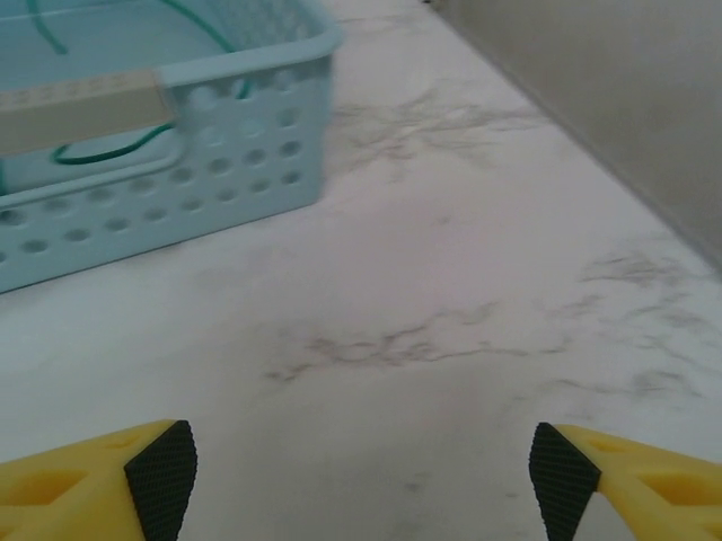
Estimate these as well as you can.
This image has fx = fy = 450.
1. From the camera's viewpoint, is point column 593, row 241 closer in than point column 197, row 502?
No.
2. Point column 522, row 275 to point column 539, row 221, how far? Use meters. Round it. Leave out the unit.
0.04
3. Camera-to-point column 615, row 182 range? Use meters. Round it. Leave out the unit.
0.24
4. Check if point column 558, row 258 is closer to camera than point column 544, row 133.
Yes.
